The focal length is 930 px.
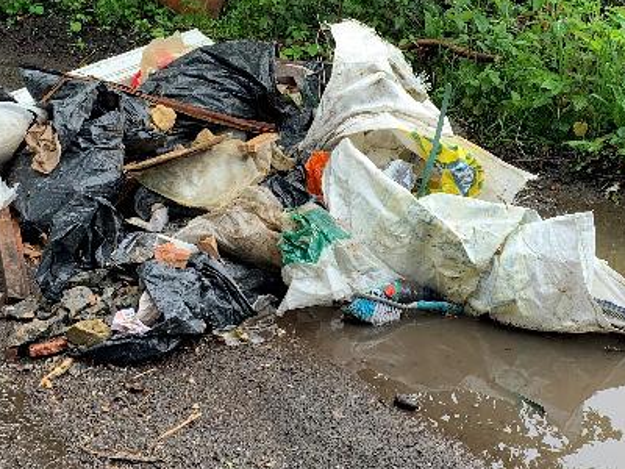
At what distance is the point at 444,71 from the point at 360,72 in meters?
1.54

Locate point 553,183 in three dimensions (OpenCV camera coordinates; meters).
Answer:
(1.40, -0.30, 5.36)

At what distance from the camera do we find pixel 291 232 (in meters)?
4.08

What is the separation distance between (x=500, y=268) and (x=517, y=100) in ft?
6.30

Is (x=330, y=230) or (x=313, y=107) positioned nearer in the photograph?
(x=330, y=230)

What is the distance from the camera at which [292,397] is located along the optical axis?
3509 mm

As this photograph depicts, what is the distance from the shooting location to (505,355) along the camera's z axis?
3884mm

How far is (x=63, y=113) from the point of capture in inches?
174

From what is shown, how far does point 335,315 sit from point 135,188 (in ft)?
3.90

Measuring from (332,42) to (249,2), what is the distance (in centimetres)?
77

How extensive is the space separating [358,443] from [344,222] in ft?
3.84

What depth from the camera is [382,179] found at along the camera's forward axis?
4.09 meters

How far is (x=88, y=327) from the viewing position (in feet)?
11.9

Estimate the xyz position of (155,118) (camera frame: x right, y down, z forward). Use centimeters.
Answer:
(-78, -58, 460)

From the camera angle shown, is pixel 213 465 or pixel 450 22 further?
pixel 450 22

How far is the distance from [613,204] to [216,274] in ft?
7.90

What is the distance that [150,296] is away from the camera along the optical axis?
12.3ft

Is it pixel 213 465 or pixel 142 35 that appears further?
pixel 142 35

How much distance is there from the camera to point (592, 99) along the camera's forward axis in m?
5.43

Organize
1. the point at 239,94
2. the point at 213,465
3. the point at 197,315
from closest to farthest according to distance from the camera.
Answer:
the point at 213,465 → the point at 197,315 → the point at 239,94

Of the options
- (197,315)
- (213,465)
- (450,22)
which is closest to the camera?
(213,465)

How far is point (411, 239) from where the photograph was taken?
13.3 ft

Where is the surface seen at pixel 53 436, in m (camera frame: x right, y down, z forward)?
(-0.88, 0.69, 3.22)
